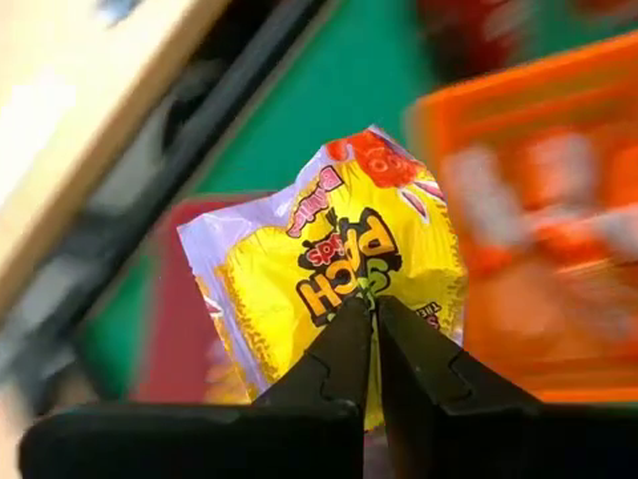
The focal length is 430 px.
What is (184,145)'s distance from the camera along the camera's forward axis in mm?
349

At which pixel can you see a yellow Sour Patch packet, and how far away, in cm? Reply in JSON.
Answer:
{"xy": [342, 266], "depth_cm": 10.8}

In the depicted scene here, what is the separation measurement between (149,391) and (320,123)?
0.702ft

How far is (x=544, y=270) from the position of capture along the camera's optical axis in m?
0.225

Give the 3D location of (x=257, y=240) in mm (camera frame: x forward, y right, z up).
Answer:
(118, -17, 0)

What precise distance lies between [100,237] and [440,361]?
362 millimetres

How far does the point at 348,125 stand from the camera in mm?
309

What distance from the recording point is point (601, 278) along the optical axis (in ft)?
0.672

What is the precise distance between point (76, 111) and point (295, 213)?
385mm

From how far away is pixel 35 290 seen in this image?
38.8cm

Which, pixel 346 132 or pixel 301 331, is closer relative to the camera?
pixel 301 331

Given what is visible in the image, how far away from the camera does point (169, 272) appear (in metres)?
0.266

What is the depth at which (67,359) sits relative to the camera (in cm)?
33.8

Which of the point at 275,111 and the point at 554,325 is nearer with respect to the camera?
the point at 554,325

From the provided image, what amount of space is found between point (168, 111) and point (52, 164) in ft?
0.408

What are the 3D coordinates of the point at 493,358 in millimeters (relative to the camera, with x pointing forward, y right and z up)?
(231, 94, -64)

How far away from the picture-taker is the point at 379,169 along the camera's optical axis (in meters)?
0.113

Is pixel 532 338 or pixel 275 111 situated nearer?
pixel 532 338
